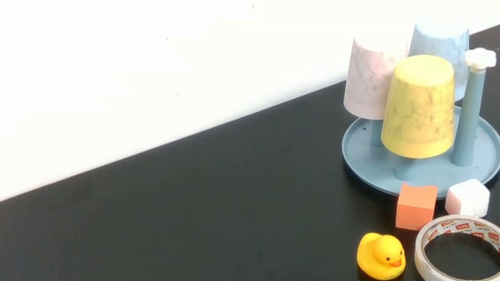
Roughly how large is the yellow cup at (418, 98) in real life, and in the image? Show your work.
Actual span: about 11.2 cm
Endpoints: (418, 55), (418, 158)
Apparent span = 158 - 55 = 103 px
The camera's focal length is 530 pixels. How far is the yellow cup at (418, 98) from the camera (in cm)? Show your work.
Depth = focal length * actual span / apparent span = 530 * 11.2 / 103 = 57.6 cm
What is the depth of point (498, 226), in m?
0.608
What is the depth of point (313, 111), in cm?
81.0
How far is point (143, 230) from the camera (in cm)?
64.8
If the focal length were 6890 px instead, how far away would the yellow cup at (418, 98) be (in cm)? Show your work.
Depth = focal length * actual span / apparent span = 6890 * 11.2 / 103 = 749.2 cm
